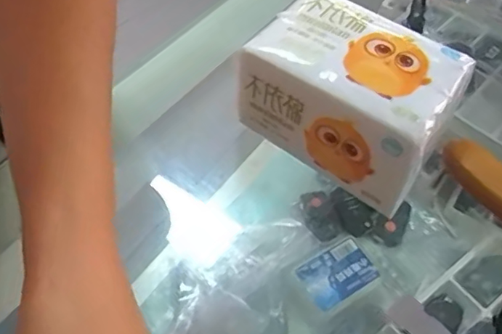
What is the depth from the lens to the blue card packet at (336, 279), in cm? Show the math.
Opposite edges: (304, 297), (366, 254)
Physical size across the line of sight ≈ 8.4 cm
Size in the image = √((366 - 304)² + (297 - 254)²) = 75 px
Focal length ≈ 530 px
Depth = focal length · physical size / size in the image = 530 · 8.4 / 75 = 59.4 cm
